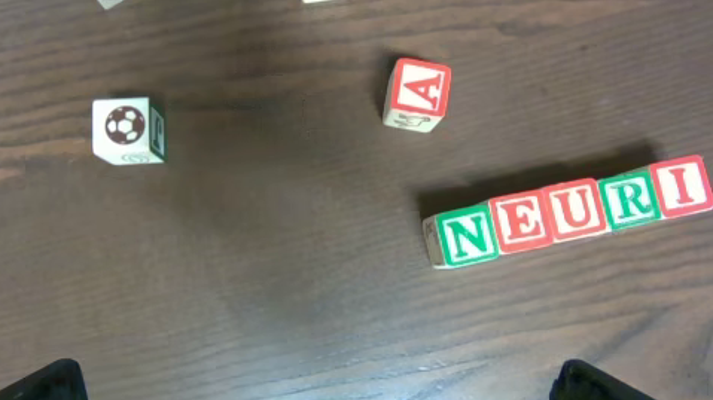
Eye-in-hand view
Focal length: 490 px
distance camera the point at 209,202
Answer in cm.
27.7 centimeters.
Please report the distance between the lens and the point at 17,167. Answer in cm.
26.9 centimeters.
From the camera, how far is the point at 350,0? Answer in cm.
30.5 centimeters.
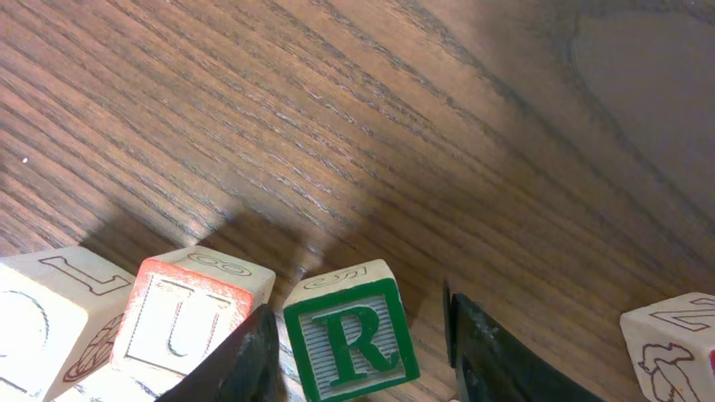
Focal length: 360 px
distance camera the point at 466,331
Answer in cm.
7.5 centimeters.
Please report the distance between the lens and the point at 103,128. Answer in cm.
12.3 centimeters.
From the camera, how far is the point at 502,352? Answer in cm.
6.7 centimeters.
